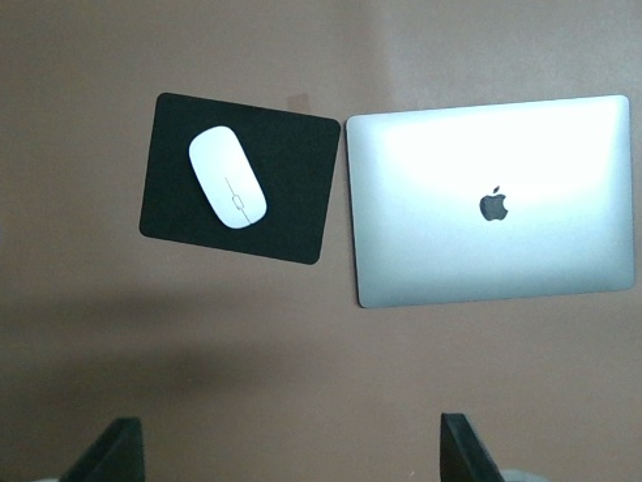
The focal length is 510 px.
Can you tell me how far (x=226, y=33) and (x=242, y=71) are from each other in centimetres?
4.4

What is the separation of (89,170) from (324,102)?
273 mm

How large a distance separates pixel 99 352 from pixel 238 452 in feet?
0.650

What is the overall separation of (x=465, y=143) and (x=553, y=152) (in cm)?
9.6

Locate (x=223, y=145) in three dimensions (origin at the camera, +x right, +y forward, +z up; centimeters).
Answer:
(-10.4, 54.0, 10.2)

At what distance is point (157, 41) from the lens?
21.63 inches

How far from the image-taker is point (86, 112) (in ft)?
1.837

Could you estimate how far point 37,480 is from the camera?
23.74 inches

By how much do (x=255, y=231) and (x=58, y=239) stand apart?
226 mm

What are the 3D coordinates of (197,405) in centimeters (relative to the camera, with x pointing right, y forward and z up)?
(-14.2, 58.7, -19.0)

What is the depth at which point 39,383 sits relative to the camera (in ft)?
1.944

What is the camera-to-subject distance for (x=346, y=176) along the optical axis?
55.4cm

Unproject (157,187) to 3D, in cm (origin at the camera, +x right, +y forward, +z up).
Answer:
(-18.2, 56.4, 6.0)

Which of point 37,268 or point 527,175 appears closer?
point 527,175

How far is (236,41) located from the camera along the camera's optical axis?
54.6cm

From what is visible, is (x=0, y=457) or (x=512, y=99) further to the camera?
(x=0, y=457)

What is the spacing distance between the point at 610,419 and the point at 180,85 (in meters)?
0.610

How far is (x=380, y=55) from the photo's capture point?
54.1 cm

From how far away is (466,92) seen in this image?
1.773ft

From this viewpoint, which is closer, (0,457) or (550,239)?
(550,239)

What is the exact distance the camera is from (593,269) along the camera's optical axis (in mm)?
548
